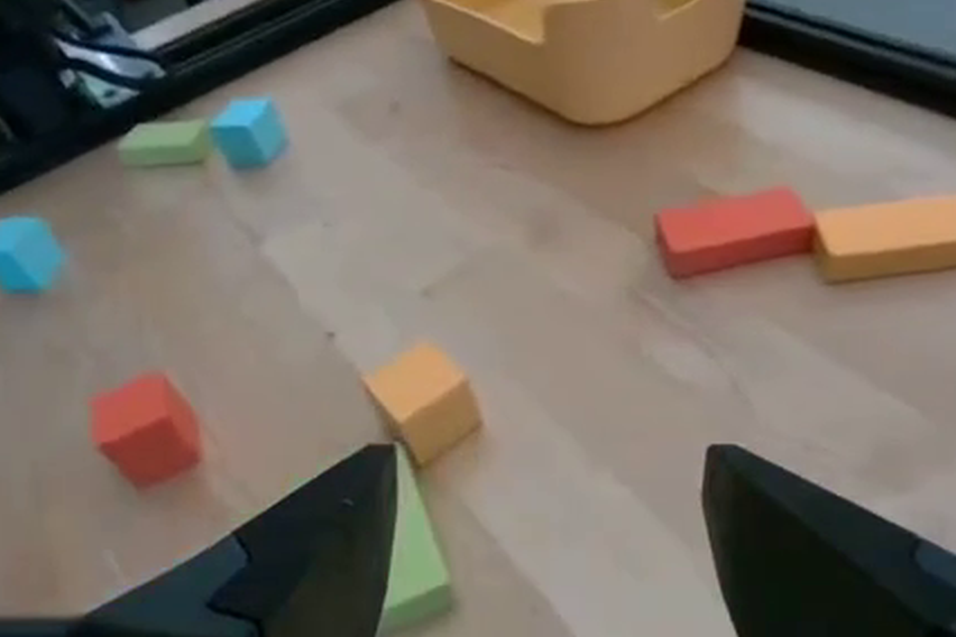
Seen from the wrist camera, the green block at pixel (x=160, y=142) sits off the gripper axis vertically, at 0.014 m up.
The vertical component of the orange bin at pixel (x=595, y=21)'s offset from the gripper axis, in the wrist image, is 0.079 m up.
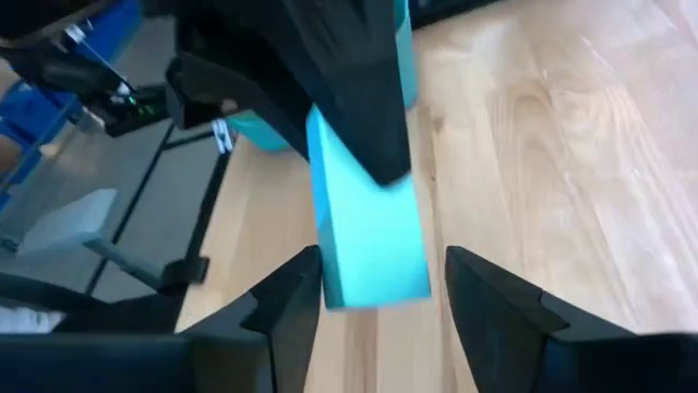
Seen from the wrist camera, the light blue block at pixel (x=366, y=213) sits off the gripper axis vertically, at 0.017 m up.
